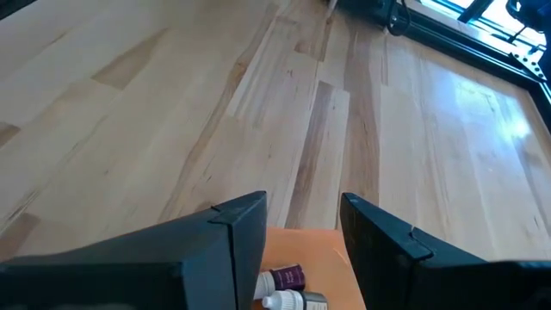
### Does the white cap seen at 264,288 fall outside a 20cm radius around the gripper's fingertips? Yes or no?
No.

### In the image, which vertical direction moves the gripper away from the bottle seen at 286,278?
Up.

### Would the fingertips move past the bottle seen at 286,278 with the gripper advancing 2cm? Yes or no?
No.

